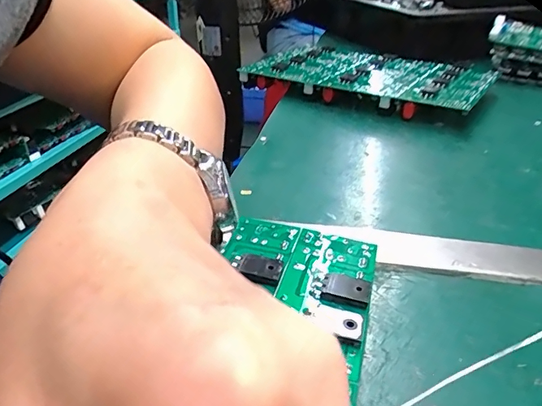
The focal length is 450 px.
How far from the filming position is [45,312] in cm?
8.8

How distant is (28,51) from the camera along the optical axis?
0.250m

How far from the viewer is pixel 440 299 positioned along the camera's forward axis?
0.257 m

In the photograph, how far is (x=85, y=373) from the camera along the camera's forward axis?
0.076m

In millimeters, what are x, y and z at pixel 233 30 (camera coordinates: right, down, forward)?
(-62, -287, 749)

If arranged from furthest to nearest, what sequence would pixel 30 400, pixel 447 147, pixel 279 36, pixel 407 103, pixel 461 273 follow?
pixel 279 36
pixel 407 103
pixel 447 147
pixel 461 273
pixel 30 400

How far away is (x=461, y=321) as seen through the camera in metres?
0.252

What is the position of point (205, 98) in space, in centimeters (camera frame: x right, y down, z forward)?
(-4.1, -6.7, 28.8)

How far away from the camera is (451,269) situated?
0.271m

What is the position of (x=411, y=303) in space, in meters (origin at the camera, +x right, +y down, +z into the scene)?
(0.081, 0.057, 0.258)

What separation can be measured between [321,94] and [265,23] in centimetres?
172.1

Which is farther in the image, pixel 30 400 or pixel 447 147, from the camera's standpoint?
pixel 447 147

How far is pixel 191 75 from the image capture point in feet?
0.944

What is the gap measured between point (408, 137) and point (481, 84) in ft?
0.560

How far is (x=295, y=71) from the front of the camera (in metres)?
0.580

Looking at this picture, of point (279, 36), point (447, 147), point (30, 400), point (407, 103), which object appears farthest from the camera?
point (279, 36)

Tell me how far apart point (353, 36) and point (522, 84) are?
14.16 inches

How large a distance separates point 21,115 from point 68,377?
3.006 ft

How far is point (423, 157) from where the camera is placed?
40.4 cm

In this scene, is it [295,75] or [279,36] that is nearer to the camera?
[295,75]

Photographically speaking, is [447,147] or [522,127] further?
[522,127]

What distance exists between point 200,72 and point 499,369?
23.6 centimetres

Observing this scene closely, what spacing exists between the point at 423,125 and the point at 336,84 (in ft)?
0.380
